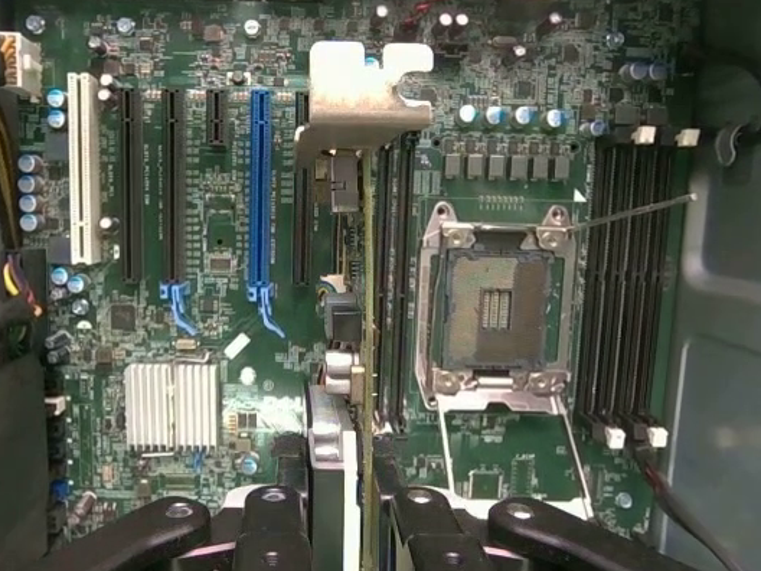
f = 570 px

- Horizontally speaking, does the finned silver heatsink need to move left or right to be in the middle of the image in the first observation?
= right
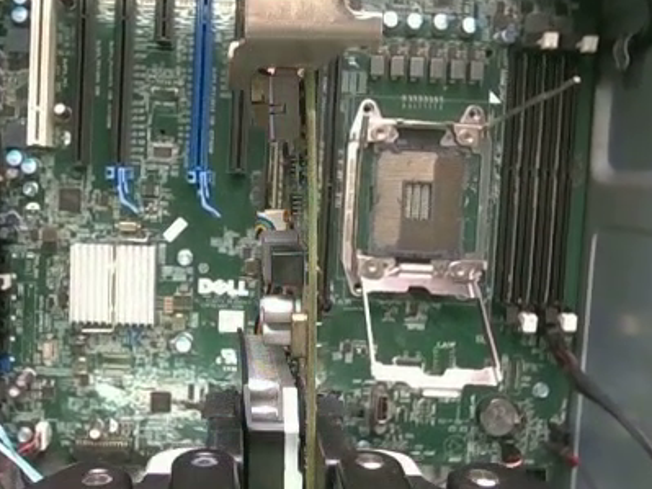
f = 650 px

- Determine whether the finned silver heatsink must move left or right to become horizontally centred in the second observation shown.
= right
